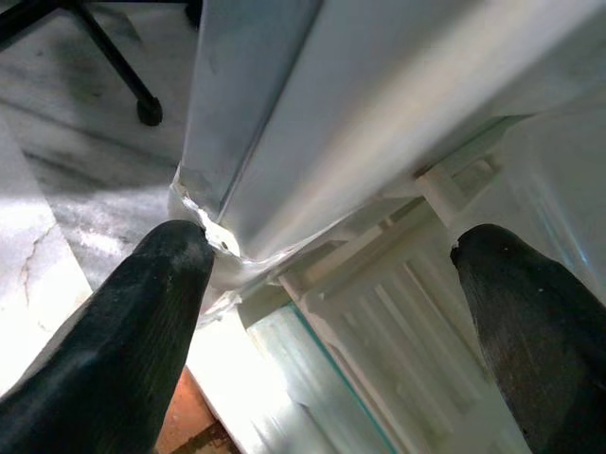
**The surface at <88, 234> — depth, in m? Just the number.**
0.678

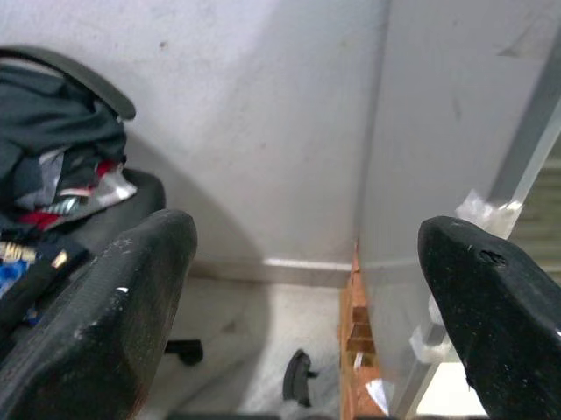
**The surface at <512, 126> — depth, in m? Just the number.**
0.236

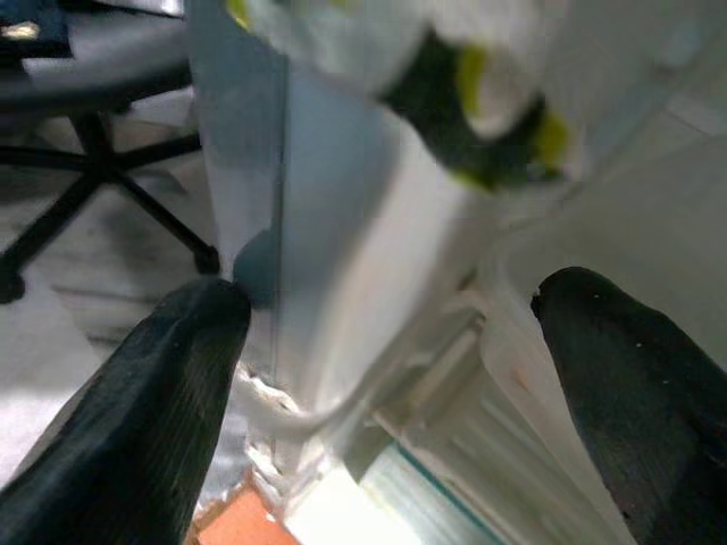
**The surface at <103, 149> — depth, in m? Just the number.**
0.822

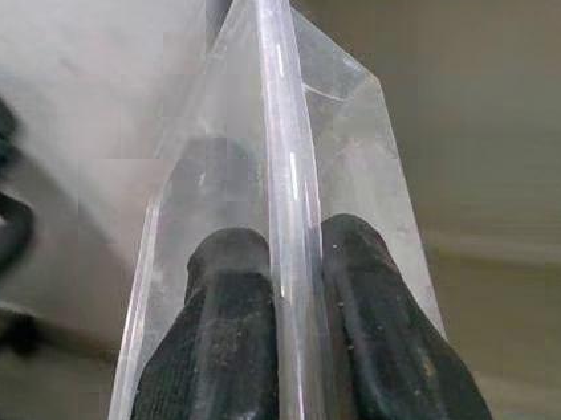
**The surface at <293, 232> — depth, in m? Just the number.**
0.085

